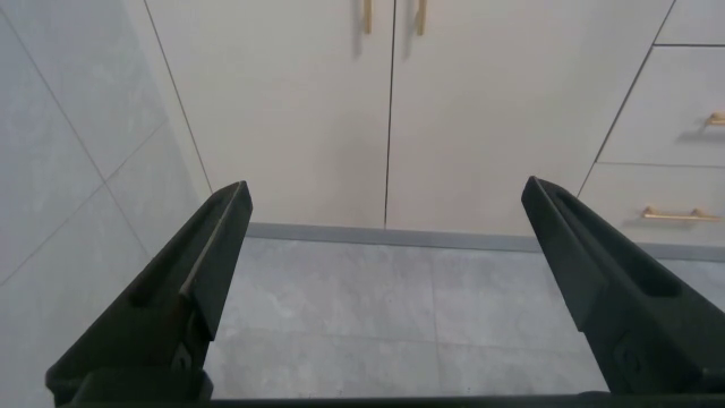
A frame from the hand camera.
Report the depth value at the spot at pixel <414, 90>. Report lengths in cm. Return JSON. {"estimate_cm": 67.4}
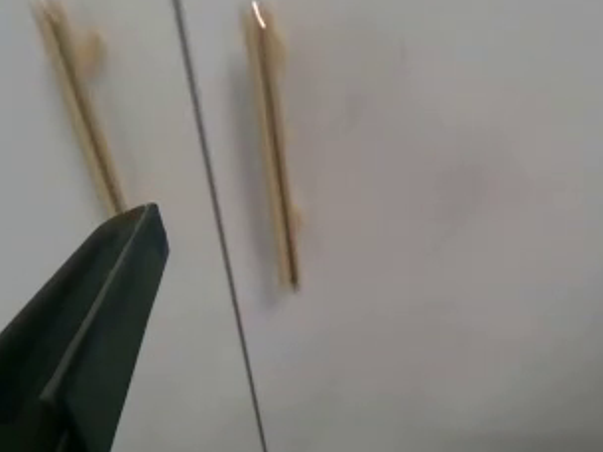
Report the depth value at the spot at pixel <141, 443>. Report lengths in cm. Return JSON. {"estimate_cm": 51.8}
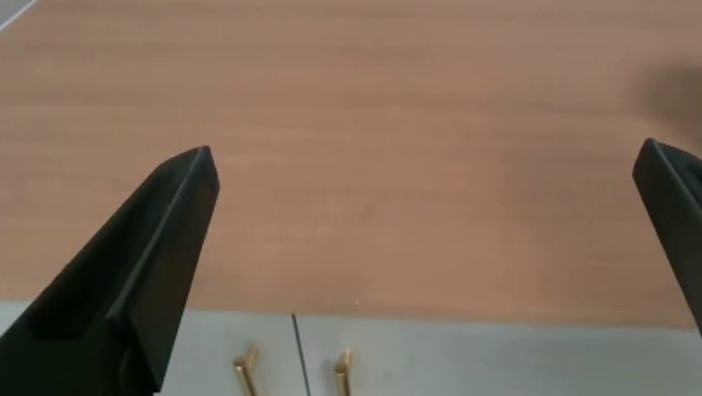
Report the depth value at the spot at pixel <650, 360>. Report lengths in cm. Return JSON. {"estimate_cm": 44.5}
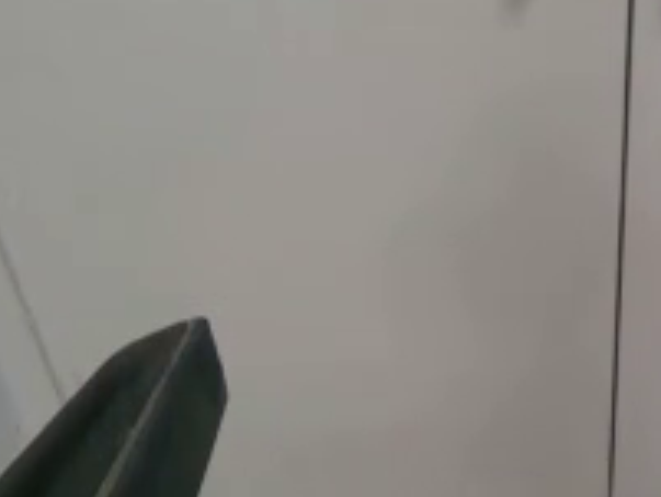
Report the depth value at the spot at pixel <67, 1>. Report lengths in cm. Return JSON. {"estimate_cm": 65.0}
